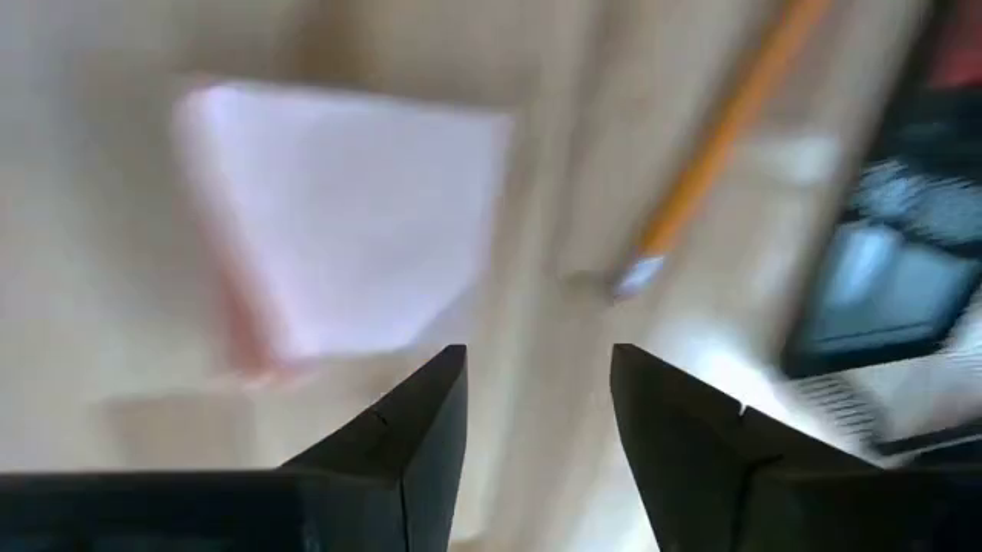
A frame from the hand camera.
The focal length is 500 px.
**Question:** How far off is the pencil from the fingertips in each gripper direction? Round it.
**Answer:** 0.07 meters to the right, 0.05 meters up, 0.08 meters forward

